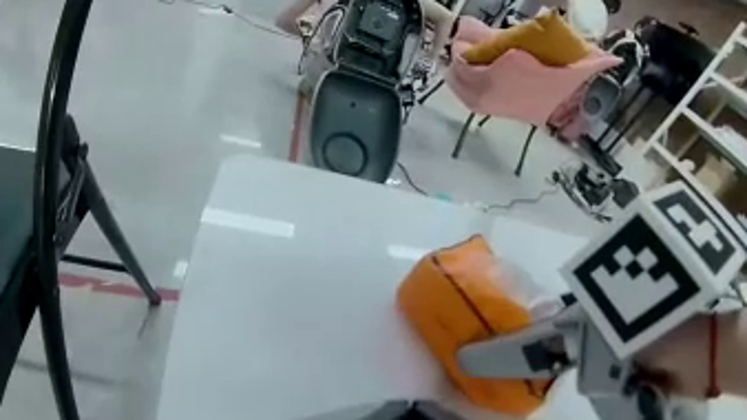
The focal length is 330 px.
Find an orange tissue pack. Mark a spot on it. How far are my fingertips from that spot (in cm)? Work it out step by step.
Where the fingertips would meet: pixel (428, 389), depth ~ 11.0 cm
Orange tissue pack: pixel (456, 297), depth ~ 25.7 cm
Forward = object depth - fingertip depth = 25.7 - 11.0 = 14.7 cm
Right of the fingertips ~ 3.2 cm
Down from the fingertips ~ -0.6 cm
Straight-line distance = sqrt(forward**2 + right**2 + down**2) = sqrt(14.7**2 + 3.2**2 + (-0.6)**2) = 15.1 cm
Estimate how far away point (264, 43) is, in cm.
172.3
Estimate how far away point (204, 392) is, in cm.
18.7
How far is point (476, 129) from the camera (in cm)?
213.3
